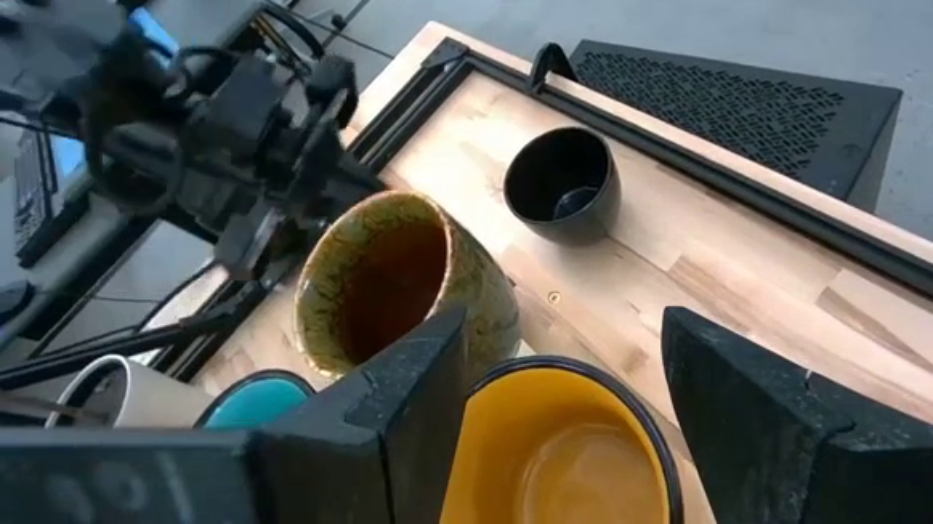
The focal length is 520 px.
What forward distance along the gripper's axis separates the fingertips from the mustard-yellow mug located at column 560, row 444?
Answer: Around 11.7 centimetres to go.
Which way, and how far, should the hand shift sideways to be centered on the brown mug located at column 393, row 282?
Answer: Estimate: 8.5 centimetres to the left.
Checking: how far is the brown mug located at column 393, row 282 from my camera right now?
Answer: 30.9 centimetres, roughly.
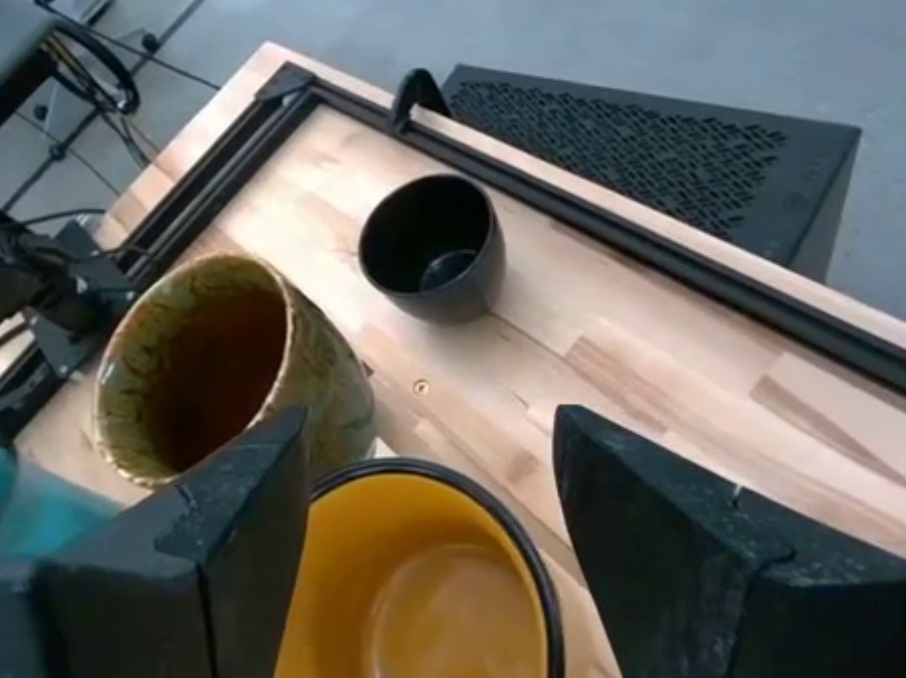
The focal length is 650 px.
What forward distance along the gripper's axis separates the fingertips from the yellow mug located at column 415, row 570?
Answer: Around 12.1 centimetres to go.
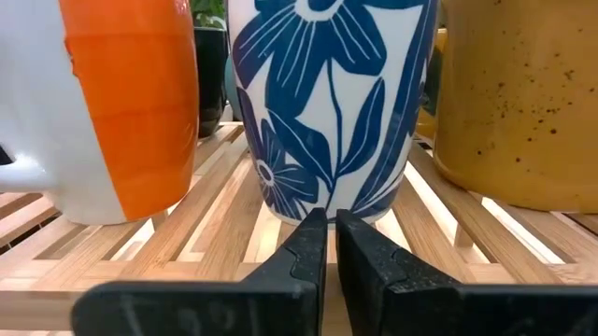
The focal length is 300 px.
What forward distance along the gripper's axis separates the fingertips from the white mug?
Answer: Around 1.8 centimetres to go.
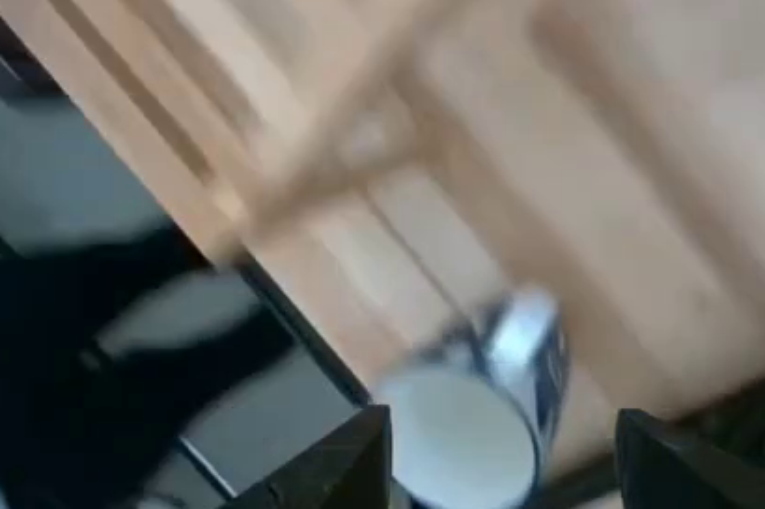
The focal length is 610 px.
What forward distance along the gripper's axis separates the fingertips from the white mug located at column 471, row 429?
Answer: Around 13.3 centimetres to go.
